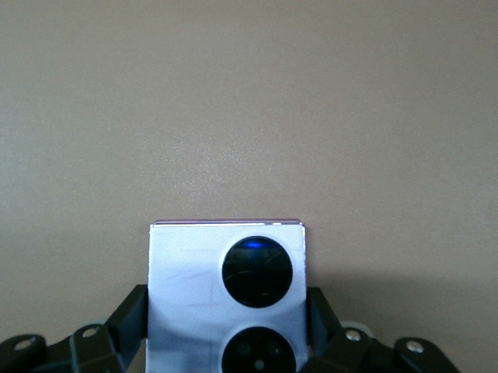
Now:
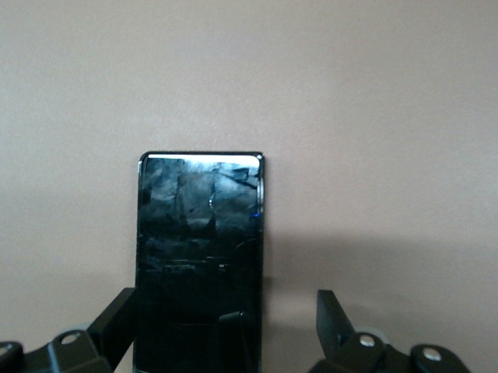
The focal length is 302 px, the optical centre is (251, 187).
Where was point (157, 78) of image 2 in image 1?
[205, 105]
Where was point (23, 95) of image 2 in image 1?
[63, 126]
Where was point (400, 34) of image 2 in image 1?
[468, 53]
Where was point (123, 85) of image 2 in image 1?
[168, 112]
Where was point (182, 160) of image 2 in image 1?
moved
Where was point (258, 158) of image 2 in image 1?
moved
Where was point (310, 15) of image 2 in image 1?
[367, 37]
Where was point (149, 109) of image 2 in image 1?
[195, 138]
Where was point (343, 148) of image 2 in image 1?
[415, 176]
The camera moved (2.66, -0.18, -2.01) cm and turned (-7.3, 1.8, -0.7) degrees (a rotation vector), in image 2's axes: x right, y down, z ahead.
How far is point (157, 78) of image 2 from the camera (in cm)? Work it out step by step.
In image 1: (205, 105)
Lens distortion: small
With the camera's turn undone = (205, 105) rotated by (7.3, -1.8, 0.7) degrees = (194, 61)
Parallax in x = 194 - 157 = 37 px
Pixels from centre = 194 - 251 = -57 px
Depth = (focal length · move right - pixels from centre · move ahead) / parallax = (302 · 2.66 - (-57) · (-2.01)) / 37 = (803.32 - 114.57) / 37 = 688.75 / 37 = 18.6 cm
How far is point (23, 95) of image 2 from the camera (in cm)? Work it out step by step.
In image 1: (63, 126)
Lens distortion: small
With the camera's turn undone = (63, 126) rotated by (7.3, -1.8, 0.7) degrees = (43, 80)
Parallax in x = 43 - 23 = 20 px
Pixels from centre = 43 - 251 = -208 px
Depth = (focal length · move right - pixels from centre · move ahead) / parallax = (302 · 2.66 - (-208) · (-2.01)) / 20 = (803.32 - 418.08) / 20 = 385.24 / 20 = 19.3 cm
